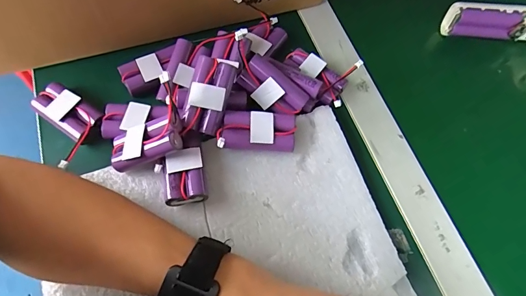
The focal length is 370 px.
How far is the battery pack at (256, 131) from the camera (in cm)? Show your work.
Opposite edges: (216, 132), (294, 136)
True size ~ 7.2 cm
Size in pixels = sqrt((294 - 216)**2 + (136 - 132)**2) = 78 px
Depth = focal length * true size / size in pixels = 370 * 7.2 / 78 = 34.2 cm
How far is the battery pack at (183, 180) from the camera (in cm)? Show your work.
Opposite edges: (186, 148), (186, 203)
True size ~ 4.9 cm
Size in pixels = 203 - 148 = 55 px
Depth = focal length * true size / size in pixels = 370 * 4.9 / 55 = 33.0 cm
